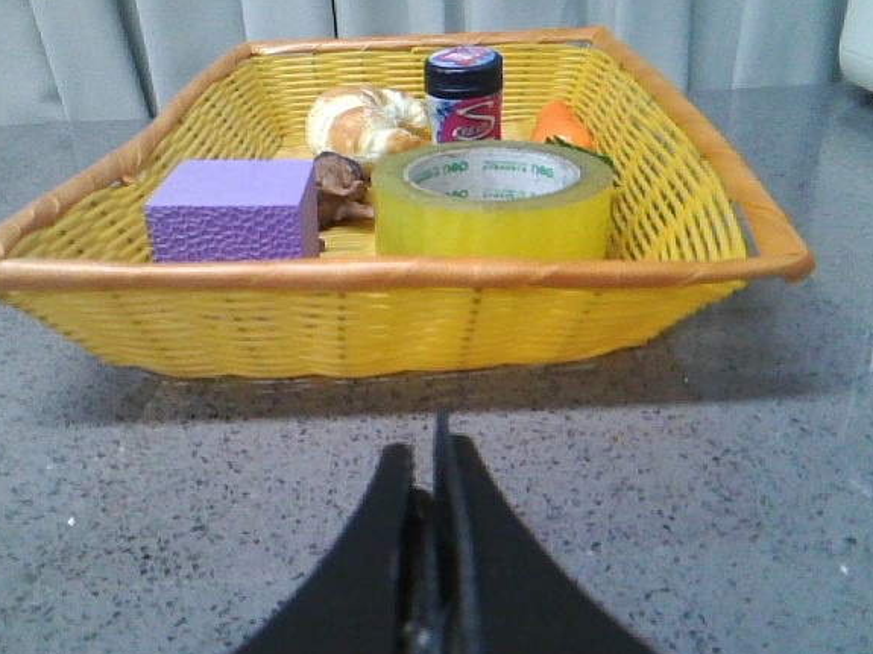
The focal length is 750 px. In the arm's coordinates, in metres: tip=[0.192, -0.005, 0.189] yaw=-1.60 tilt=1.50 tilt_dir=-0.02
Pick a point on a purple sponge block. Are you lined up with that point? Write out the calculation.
Purple sponge block: at (230, 207)
Going straight down, the gripper lands: below the image
Error right in the image ≈ -0.076 m
Error up in the image ≈ 0.186 m
Image right, in the arm's axes = (cos(yaw), sin(yaw)) = (cos(-1.60), sin(-1.60)) = (-0.029, -1.000)
Image up, in the arm's axes = (-sin(yaw), cos(yaw)) = (1.000, -0.029)
Move = error right × image right + error up × image up = -0.076 × (-0.029, -1.000) + 0.186 × (1.000, -0.029) = (0.188, 0.071) m
New position = tip + move = (0.192, -0.005) + (0.188, 0.071) = (0.380, 0.066) m
Length of the move = √(0.188² + 0.071²) = 0.201 m
Lined up (within 0.02 m)? 0.201 ≥ 0.02, so no
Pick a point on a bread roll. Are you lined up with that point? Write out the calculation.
Bread roll: at (365, 117)
Going straight down, the gripper lands: below the image
Error right in the image ≈ -0.039 m
Error up in the image ≈ 0.391 m
Image right, in the arm's axes = (cos(yaw), sin(yaw)) = (cos(-1.60), sin(-1.60)) = (-0.029, -1.000)
Image up, in the arm's axes = (-sin(yaw), cos(yaw)) = (1.000, -0.029)
Move = error right × image right + error up × image up = -0.039 × (-0.029, -1.000) + 0.391 × (1.000, -0.029) = (0.392, 0.028) m
New position = tip + move = (0.192, -0.005) + (0.392, 0.028) = (0.584, 0.023) m
Length of the move = √(0.392² + 0.028²) = 0.393 m
Lined up (within 0.02 m)? 0.393 ≥ 0.02, so no
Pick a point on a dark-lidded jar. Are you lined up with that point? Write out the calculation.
Dark-lidded jar: at (463, 94)
Going straight down, the gripper lands: below the image
Error right in the image ≈ 0.024 m
Error up in the image ≈ 0.356 m
Image right, in the arm's axes = (cos(yaw), sin(yaw)) = (cos(-1.60), sin(-1.60)) = (-0.029, -1.000)
Image up, in the arm's axes = (-sin(yaw), cos(yaw)) = (1.000, -0.029)
Move = error right × image right + error up × image up = 0.024 × (-0.029, -1.000) + 0.356 × (1.000, -0.029) = (0.355, -0.034) m
New position = tip + move = (0.192, -0.005) + (0.355, -0.034) = (0.547, -0.039) m
Length of the move = √(0.355² + (-0.034)²) = 0.357 m
Lined up (within 0.02 m)? 0.357 ≥ 0.02, so no
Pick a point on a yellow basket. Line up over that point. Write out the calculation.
Yellow basket: at (374, 313)
Going straight down, the gripper lands: below the image
Error right in the image ≈ -0.021 m
Error up in the image ≈ 0.138 m
Image right, in the arm's axes = (cos(yaw), sin(yaw)) = (cos(-1.60), sin(-1.60)) = (-0.029, -1.000)
Image up, in the arm's axes = (-sin(yaw), cos(yaw)) = (1.000, -0.029)
Move = error right × image right + error up × image up = -0.021 × (-0.029, -1.000) + 0.138 × (1.000, -0.029) = (0.139, 0.017) m
New position = tip + move = (0.192, -0.005) + (0.139, 0.017) = (0.331, 0.012) m
Length of the move = √(0.139² + 0.017²) = 0.140 m
Already lined up (within 0.02 m)? 0.140 ≥ 0.02, so no
